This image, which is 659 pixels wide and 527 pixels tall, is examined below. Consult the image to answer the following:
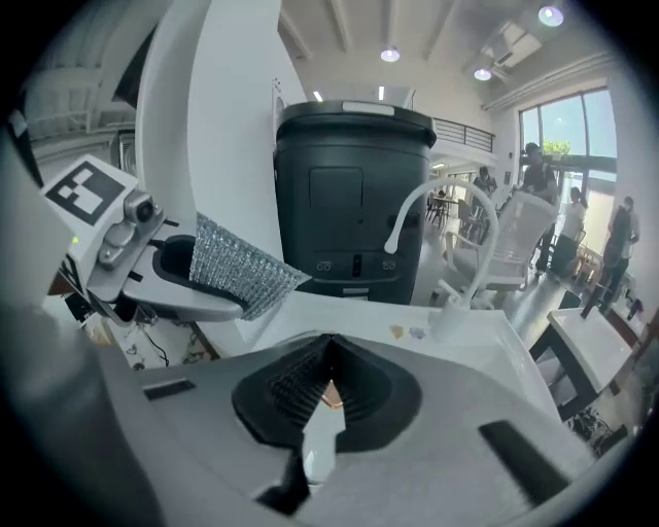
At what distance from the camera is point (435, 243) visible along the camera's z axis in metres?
2.686

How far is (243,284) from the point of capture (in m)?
0.113

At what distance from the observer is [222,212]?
23.9 centimetres

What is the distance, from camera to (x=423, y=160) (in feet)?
1.347

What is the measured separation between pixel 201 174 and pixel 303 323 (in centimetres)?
38.1

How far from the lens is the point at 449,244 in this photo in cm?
91.9

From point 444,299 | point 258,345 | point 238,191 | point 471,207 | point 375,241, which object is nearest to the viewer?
point 238,191

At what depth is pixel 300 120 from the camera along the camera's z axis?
1.038ft

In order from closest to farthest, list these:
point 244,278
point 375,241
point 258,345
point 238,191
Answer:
point 244,278, point 238,191, point 258,345, point 375,241

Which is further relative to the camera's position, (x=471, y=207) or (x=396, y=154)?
(x=471, y=207)

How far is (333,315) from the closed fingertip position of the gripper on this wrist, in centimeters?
31.6

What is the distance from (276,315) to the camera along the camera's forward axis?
39.4cm

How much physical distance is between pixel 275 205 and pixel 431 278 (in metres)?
1.962

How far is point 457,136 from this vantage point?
9.076ft

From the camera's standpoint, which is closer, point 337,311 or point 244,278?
point 244,278

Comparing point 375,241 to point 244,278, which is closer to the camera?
point 244,278

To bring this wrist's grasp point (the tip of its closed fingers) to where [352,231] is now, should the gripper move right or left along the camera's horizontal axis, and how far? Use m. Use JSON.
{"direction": "right", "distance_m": 0.065}

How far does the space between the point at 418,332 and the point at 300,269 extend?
0.423 metres

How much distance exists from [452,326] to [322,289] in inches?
16.70

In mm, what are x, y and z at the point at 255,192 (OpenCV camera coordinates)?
(-181, -152, 319)

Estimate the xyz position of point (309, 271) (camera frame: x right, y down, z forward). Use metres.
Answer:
(-0.089, 0.044, 0.545)

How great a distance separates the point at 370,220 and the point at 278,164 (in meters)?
0.338

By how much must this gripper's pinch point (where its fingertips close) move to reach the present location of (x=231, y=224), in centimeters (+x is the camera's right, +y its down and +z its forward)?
(-19.3, -11.9, 15.8)

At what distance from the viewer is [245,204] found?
0.294 m

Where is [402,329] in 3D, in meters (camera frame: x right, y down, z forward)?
(0.177, 0.187, 0.367)

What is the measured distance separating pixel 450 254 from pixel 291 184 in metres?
1.078

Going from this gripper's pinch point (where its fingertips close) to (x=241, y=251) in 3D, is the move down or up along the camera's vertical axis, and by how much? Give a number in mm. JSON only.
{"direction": "up", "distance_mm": 58}
